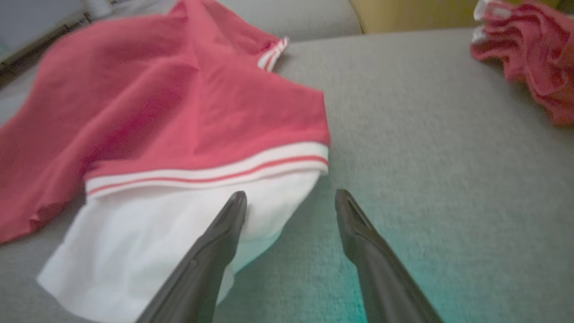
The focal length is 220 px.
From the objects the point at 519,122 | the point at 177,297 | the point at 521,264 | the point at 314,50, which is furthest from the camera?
the point at 314,50

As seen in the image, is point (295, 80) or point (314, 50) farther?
point (314, 50)

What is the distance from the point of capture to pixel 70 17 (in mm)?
2021

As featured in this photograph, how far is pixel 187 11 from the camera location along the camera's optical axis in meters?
0.225

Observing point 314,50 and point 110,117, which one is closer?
point 110,117

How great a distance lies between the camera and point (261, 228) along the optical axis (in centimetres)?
10.6

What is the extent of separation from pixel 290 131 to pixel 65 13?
3.211 m

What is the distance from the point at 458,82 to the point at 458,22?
11.82 inches

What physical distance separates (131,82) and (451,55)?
1.018 feet

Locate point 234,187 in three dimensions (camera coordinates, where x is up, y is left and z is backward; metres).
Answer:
(-0.005, 0.030, -0.126)

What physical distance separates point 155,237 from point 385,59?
10.04 inches

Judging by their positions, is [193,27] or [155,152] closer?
[155,152]

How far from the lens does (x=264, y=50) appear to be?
25.6 cm

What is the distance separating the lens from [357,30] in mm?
468

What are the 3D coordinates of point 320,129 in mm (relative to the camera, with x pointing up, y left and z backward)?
(30, -20, -131)

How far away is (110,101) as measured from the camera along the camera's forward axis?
0.181m

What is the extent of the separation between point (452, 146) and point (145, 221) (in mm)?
193

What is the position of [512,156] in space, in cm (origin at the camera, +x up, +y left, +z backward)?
(1.4, -14.3, -13.5)

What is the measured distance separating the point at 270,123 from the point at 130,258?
0.105 metres

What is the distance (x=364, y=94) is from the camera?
0.187m

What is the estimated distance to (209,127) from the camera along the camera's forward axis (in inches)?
5.96

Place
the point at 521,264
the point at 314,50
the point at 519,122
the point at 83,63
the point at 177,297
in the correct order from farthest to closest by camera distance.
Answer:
1. the point at 314,50
2. the point at 83,63
3. the point at 519,122
4. the point at 521,264
5. the point at 177,297

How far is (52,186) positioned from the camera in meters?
0.136
